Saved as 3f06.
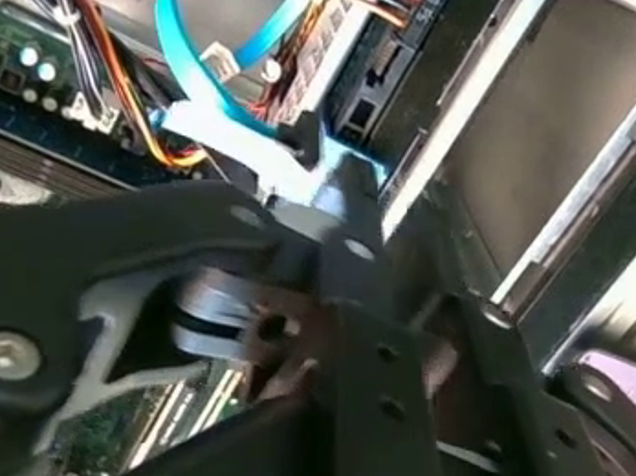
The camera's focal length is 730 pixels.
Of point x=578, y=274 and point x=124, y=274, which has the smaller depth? Point x=124, y=274.
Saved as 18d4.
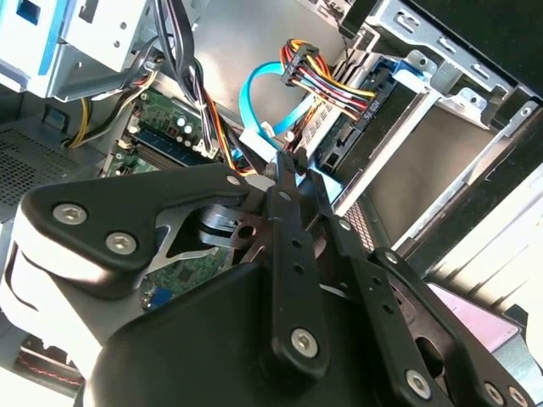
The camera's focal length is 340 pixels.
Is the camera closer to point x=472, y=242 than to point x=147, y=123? No.
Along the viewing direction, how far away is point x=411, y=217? 0.257 m.
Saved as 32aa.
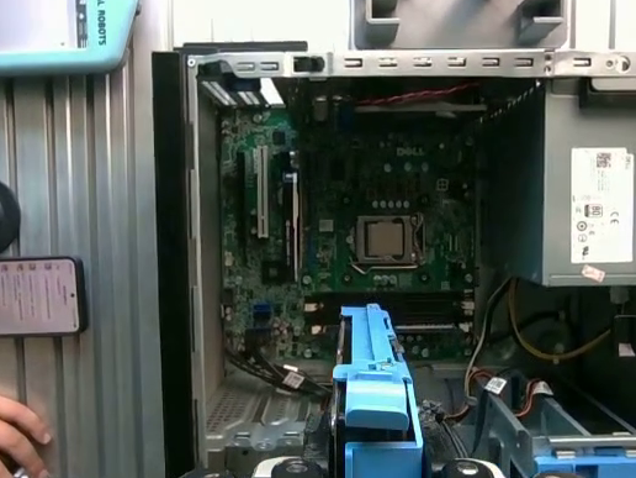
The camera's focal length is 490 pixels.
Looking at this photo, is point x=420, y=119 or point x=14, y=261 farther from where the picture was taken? Point x=14, y=261.
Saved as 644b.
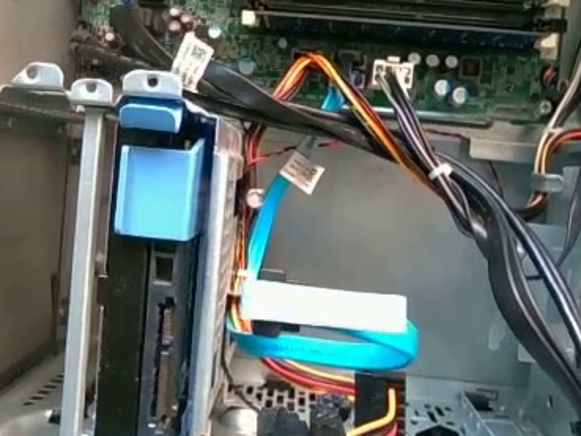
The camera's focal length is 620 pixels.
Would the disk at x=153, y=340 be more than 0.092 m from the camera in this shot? Yes.
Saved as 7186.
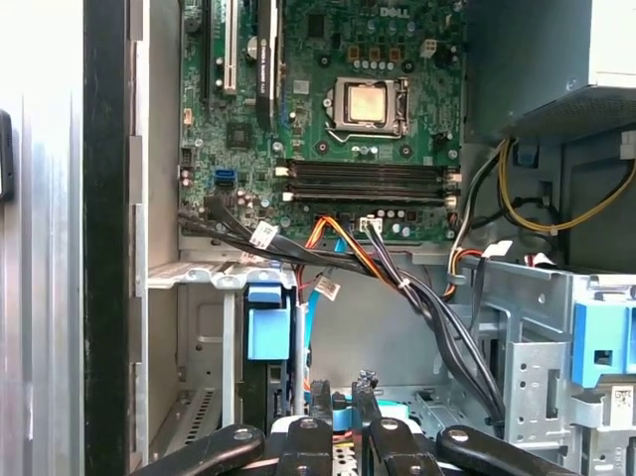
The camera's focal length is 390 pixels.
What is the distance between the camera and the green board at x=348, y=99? 0.339 m.
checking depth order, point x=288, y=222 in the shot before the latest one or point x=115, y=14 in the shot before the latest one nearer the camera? Point x=115, y=14 in the shot before the latest one.
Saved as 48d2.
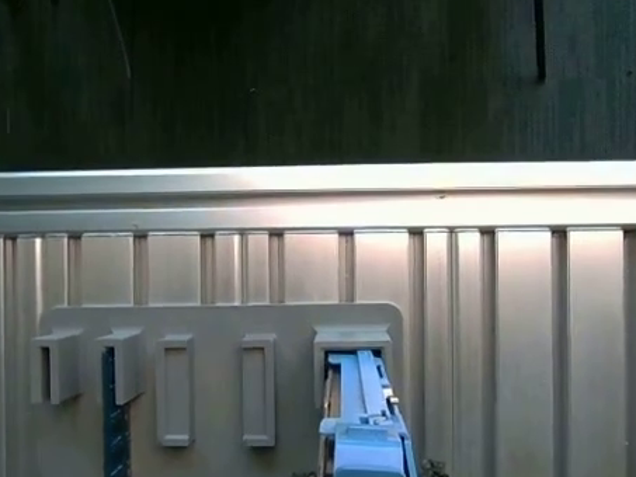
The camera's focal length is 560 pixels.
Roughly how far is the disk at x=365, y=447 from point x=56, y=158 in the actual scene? 1.151 m.
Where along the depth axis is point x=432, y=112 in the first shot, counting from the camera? 0.210 m.
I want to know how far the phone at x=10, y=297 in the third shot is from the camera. 0.491 m.
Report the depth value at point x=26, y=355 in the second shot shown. 0.294 m.
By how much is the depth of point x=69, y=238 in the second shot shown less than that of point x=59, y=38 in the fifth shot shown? 0.266 m.
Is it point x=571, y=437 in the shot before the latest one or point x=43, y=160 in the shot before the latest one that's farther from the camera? Point x=43, y=160 in the shot before the latest one.
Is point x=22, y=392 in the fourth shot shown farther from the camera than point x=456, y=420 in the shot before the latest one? No.
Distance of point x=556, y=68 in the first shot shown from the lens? 0.298 m.
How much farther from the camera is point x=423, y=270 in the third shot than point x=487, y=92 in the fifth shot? 0.141 m.
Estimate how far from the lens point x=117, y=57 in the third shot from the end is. 0.261 m.
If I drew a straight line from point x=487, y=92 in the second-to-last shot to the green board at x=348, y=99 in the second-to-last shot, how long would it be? 0.116 m.
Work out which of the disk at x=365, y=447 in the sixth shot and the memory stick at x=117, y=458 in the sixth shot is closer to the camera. The disk.
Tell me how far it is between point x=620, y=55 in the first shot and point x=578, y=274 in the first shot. 0.089 m.
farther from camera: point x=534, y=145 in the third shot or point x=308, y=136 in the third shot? Point x=308, y=136 in the third shot.
